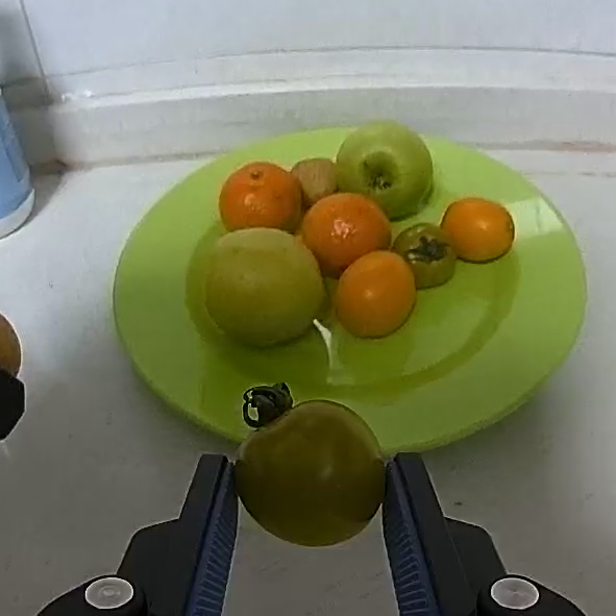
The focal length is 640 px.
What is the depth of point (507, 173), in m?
0.34
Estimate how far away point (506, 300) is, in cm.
28.7
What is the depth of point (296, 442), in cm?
11.5
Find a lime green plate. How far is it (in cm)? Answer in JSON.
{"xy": [483, 337], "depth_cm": 27.4}
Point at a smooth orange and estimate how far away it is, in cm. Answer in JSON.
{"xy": [378, 285], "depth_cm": 27.0}
